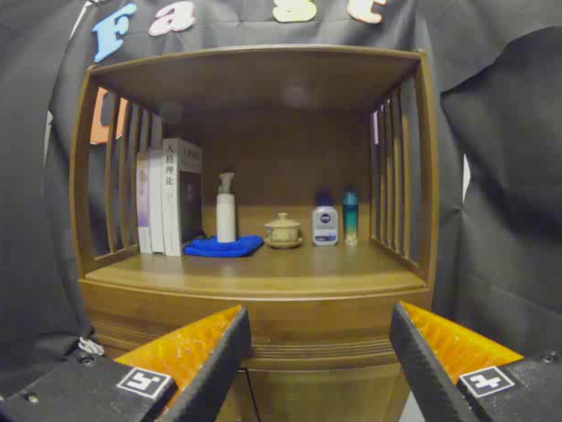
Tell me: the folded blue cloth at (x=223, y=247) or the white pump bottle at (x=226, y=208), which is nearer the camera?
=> The folded blue cloth is nearer the lens.
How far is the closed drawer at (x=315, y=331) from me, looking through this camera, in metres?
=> Approximately 0.371 metres.
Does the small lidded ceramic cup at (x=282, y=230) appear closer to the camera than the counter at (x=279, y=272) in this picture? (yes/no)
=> No.
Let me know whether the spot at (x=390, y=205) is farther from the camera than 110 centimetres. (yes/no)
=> No.
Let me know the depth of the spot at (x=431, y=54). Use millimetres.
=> Approximately 946 millimetres.
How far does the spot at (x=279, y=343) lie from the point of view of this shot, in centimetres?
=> The camera is 37.7 centimetres from the spot at (x=279, y=343).
